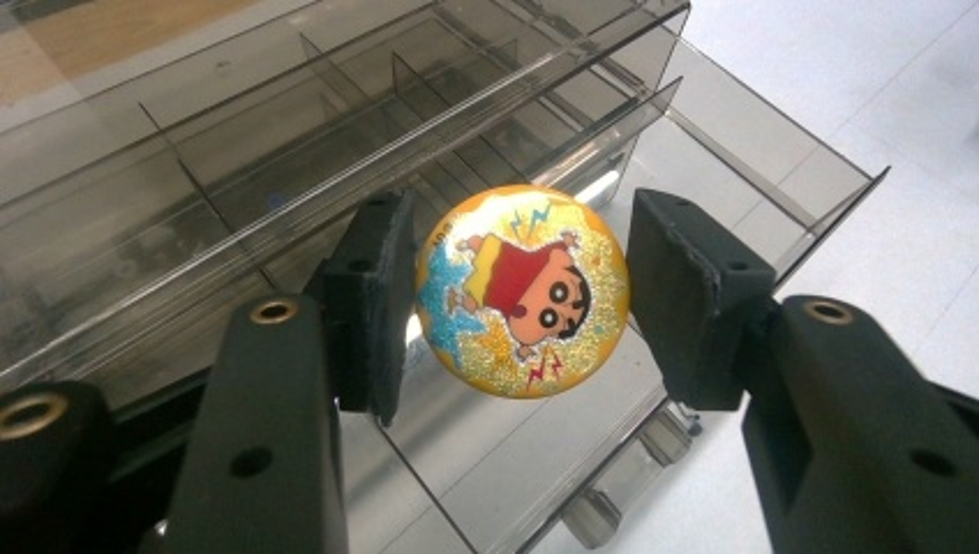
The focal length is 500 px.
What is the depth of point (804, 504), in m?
0.063
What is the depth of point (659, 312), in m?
0.096
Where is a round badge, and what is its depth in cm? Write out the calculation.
Pixel: (520, 285)
Edge pixels: (419, 290), (626, 290)
Apparent size = 626 - 419 = 207 px
Actual size ≈ 4.2 cm
Depth = focal length · actual size / apparent size = 500 · 4.2 / 207 = 10.1 cm
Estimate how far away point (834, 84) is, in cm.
30.1
